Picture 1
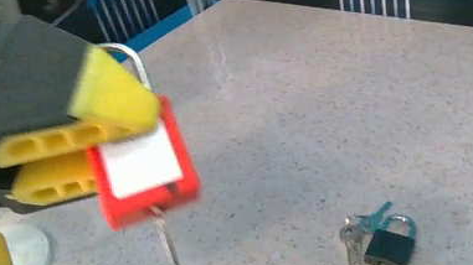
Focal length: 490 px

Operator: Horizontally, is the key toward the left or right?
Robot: Right
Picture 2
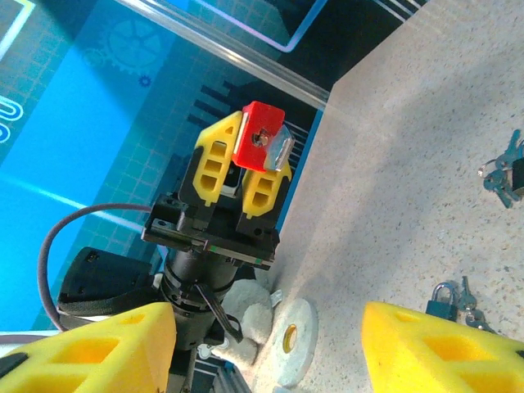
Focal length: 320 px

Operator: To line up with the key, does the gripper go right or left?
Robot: Right
